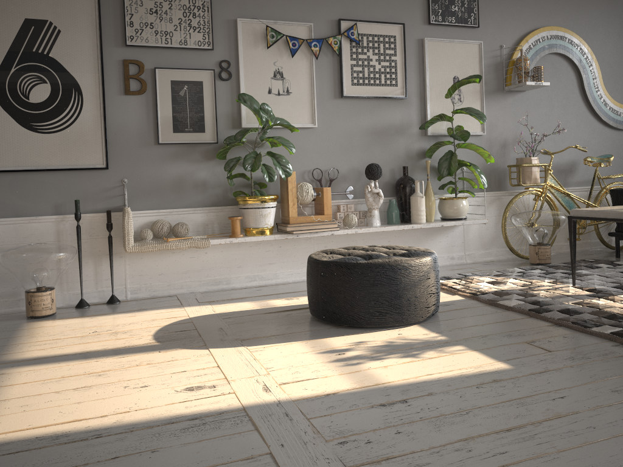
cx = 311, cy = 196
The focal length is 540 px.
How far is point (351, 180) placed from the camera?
4244mm

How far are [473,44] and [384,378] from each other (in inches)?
136

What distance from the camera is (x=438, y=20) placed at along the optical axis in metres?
4.48

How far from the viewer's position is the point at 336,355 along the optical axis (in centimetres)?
230

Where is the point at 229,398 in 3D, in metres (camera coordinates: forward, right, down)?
(1.88, -0.29, 0.71)

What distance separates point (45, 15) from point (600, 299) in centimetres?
378

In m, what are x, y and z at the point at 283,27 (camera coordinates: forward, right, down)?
(4.01, -0.21, -1.27)

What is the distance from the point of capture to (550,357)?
2.16 metres

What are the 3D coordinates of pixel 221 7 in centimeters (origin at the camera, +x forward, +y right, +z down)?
(387, -65, -136)

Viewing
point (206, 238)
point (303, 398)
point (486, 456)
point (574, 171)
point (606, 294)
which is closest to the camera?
point (486, 456)

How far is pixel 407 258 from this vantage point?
2719mm

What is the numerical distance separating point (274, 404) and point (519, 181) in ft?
11.1

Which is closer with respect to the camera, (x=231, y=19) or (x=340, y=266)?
(x=340, y=266)

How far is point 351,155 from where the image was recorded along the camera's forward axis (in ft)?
13.9

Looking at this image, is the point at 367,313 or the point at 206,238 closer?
the point at 367,313

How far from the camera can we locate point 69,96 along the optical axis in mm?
3515

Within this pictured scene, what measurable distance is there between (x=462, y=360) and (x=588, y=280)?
73.7 inches

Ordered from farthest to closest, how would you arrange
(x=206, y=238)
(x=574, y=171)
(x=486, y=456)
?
(x=574, y=171) > (x=206, y=238) > (x=486, y=456)

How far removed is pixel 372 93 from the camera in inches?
168

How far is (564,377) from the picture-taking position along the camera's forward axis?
6.40 ft

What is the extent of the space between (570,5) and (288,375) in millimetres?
4556

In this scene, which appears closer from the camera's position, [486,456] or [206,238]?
[486,456]

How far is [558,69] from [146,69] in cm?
364
